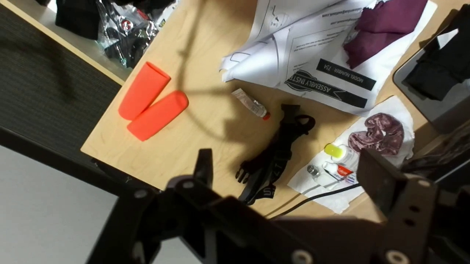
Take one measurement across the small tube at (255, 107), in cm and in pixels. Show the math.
Actual size: about 8.4 cm
Endpoints: (233, 91), (269, 117)
Size in the image = sqrt((269 - 233)^2 + (117 - 91)^2) = 44 px
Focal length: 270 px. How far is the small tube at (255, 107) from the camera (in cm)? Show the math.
Depth = focal length * actual size / size in the image = 270 * 8.4 / 44 = 51.5 cm
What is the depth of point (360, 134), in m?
0.537
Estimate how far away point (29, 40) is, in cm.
110.3
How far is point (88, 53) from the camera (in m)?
0.551
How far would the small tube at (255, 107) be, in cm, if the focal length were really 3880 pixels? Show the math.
Depth = focal length * actual size / size in the image = 3880 * 8.4 / 44 = 740.7 cm
